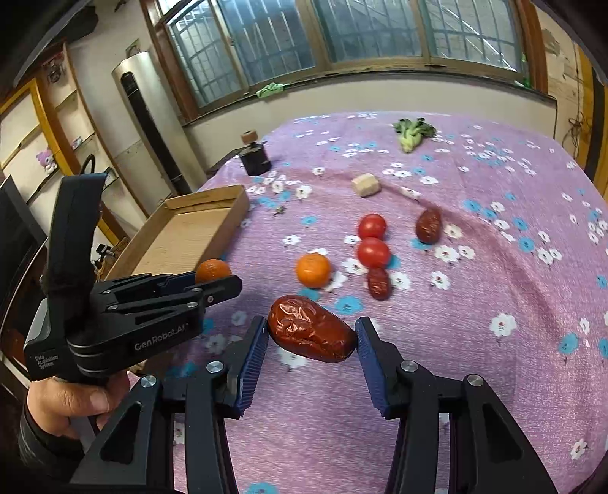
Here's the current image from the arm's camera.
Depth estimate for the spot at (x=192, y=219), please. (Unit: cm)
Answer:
38.6 cm
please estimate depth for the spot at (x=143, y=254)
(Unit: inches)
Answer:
13.9 in
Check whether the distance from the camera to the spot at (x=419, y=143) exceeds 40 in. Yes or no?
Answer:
No
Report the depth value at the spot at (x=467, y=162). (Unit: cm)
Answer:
31.1 cm
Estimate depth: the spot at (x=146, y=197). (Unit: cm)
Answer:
172.4 cm
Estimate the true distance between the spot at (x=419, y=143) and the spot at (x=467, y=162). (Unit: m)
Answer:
0.116 m
